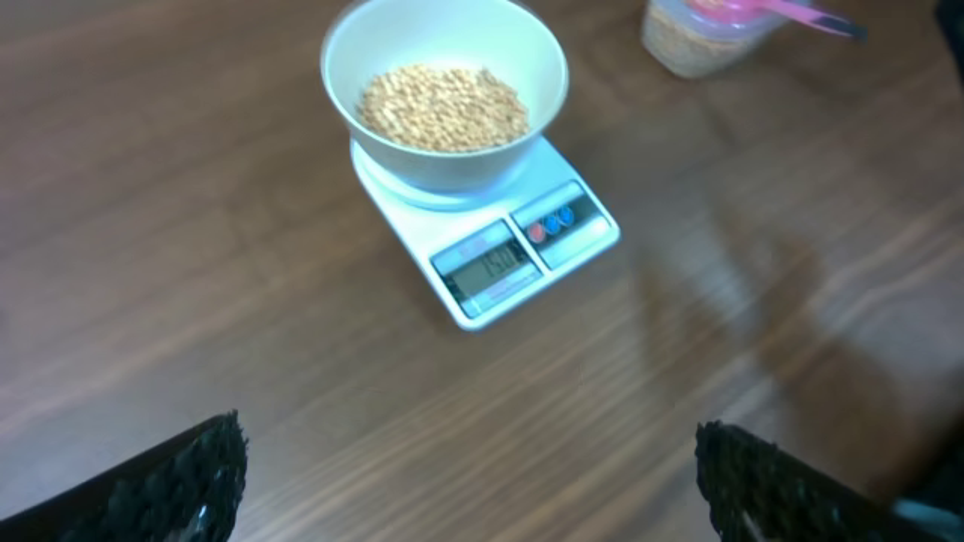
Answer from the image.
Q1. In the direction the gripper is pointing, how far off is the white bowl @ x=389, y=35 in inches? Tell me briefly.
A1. 13.6 inches from the fingertips.

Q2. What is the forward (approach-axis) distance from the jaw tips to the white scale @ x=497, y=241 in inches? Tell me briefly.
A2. 10.7 inches from the fingertips.

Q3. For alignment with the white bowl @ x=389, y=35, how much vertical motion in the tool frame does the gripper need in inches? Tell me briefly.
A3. Just 2.8 inches up.

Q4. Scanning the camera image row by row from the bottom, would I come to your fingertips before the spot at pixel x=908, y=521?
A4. Nope.

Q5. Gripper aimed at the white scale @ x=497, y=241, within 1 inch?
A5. Nope.

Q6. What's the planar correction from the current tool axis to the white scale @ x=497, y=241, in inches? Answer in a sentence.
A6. Move 0.4 inches to the right and 2.7 inches down.

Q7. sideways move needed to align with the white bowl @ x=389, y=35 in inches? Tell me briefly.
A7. Maybe 2.9 inches to the left.

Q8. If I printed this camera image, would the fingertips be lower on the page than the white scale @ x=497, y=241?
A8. Yep.

